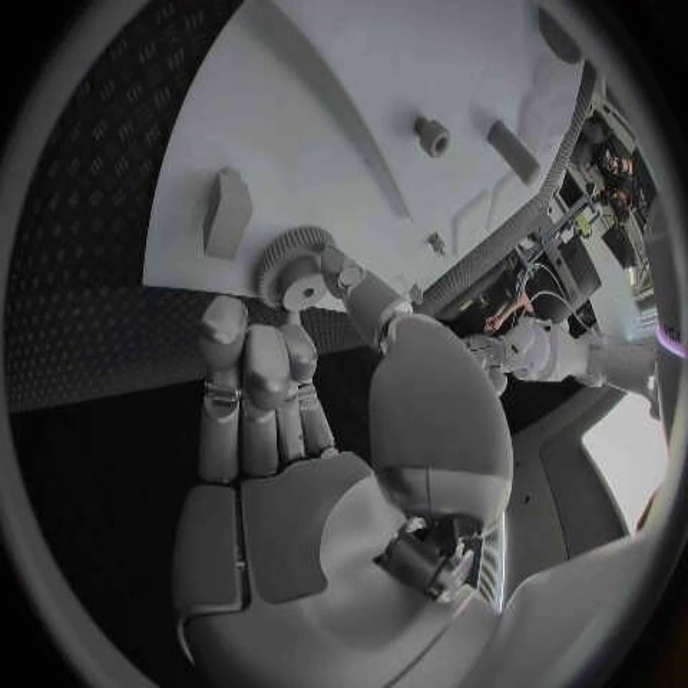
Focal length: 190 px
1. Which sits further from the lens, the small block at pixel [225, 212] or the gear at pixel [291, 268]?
gear
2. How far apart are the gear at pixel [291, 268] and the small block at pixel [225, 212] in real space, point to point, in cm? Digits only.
6.1
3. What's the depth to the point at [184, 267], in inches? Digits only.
3.3
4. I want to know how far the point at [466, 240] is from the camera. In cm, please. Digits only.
22.5
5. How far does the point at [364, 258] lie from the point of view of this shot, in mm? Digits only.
170
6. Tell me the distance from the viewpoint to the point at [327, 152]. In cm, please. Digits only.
7.6
